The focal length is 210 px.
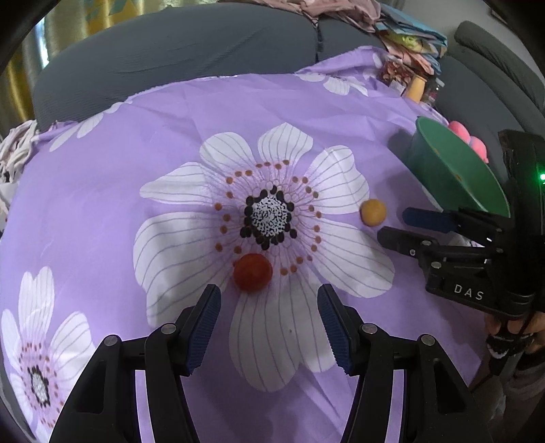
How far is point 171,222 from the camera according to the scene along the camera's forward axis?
0.14 m

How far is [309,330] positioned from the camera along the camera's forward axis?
141mm

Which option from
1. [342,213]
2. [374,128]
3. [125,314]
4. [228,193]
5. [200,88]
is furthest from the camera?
[200,88]

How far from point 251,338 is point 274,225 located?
0.09 meters

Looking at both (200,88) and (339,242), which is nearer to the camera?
(339,242)

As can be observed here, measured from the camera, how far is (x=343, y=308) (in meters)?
0.09

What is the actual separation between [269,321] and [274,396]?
0.06m

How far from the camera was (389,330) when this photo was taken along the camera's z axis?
143 mm

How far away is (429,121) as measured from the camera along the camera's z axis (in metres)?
0.22

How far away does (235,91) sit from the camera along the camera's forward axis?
0.964 feet

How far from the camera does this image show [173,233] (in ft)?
0.47

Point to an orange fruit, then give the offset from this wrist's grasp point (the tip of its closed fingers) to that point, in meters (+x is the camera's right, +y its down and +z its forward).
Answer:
[373, 211], offset (0.098, -0.056, 0.053)

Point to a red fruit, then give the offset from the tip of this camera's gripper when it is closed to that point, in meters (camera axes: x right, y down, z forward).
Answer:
[252, 271], offset (-0.013, -0.009, 0.010)

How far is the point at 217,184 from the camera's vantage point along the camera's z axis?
16.1 centimetres

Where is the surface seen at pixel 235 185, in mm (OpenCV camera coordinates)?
(-29, -39, 165)

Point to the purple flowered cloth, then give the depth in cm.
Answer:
[170, 112], 24.9 cm

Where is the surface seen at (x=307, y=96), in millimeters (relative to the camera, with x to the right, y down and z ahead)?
(65, -251, 320)

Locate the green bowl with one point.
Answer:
(453, 167)

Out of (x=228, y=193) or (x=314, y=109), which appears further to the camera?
(x=314, y=109)

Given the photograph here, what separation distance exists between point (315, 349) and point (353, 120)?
1.032 ft

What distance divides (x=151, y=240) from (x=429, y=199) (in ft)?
0.91
